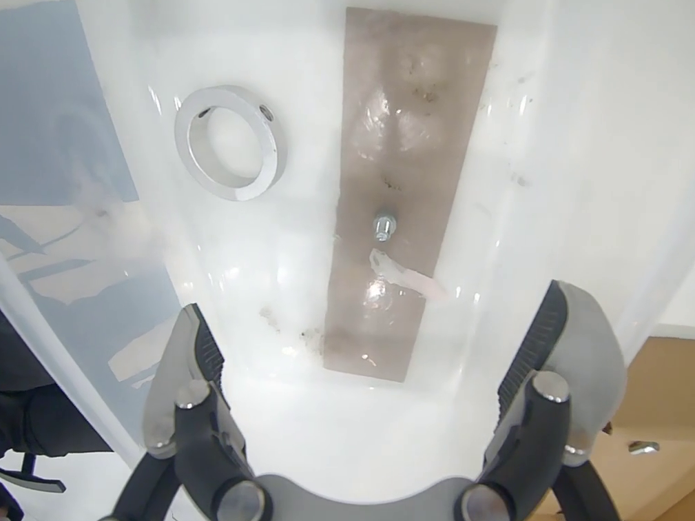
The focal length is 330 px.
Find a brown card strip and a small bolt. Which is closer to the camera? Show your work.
Brown card strip: pixel (414, 74), depth ≈ 13.5 cm
Small bolt: pixel (384, 226), depth ≈ 17.7 cm
Comparison: 13.5 < 17.7
Closer: brown card strip
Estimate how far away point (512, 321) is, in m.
0.205
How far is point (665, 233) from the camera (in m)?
0.161
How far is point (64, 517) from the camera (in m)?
3.396
